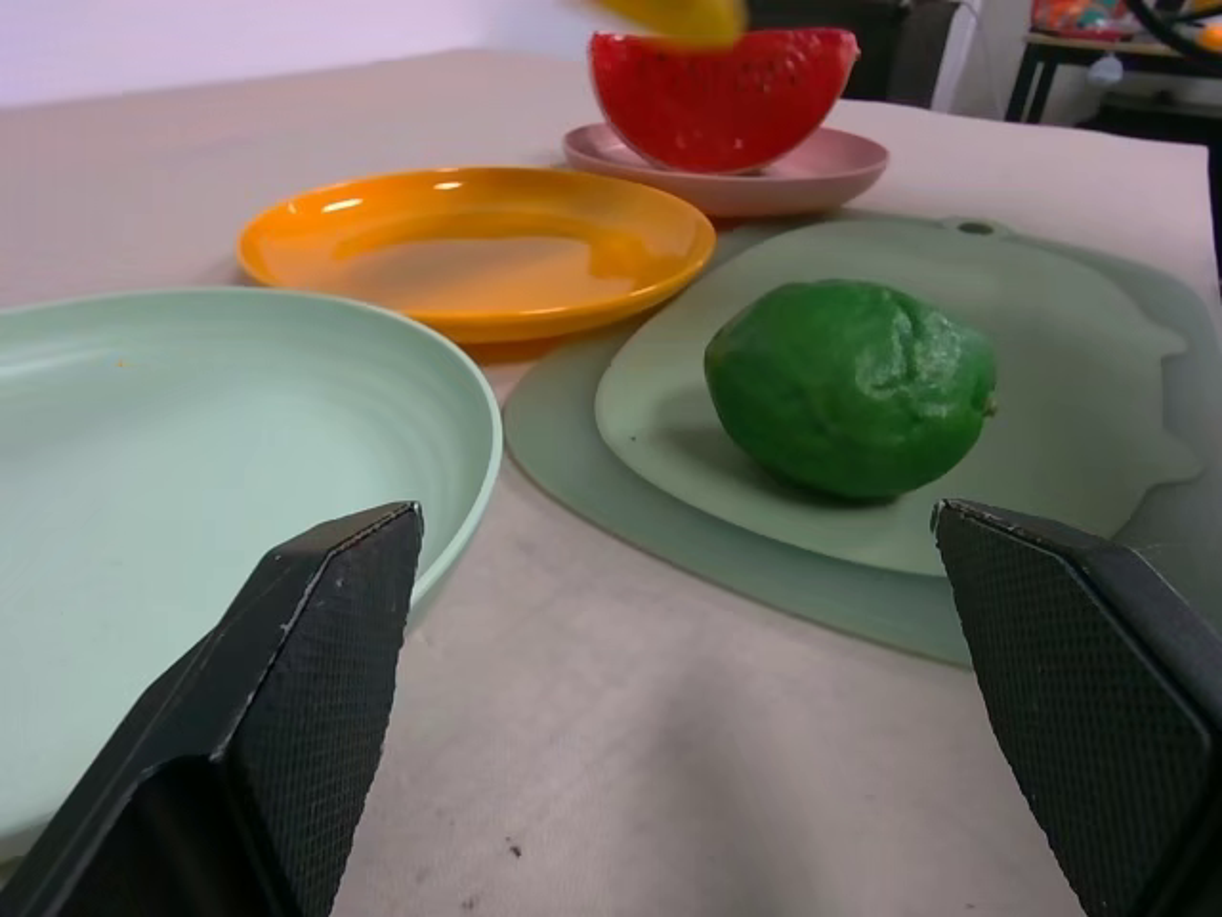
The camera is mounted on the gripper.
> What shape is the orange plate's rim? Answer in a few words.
Round or oval
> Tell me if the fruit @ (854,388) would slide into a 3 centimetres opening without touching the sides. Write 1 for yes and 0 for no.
0
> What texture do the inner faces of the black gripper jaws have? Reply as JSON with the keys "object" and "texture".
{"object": "black gripper jaws", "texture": "fine grid-like pattern"}
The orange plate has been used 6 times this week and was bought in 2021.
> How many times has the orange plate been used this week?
The orange plate has been used 6 times this week.
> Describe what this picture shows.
Two black gripper jaws reach over a pale table holding several colored plates, a green lime-like fruit on a green board, and a red watermelon slice on a pink plate.
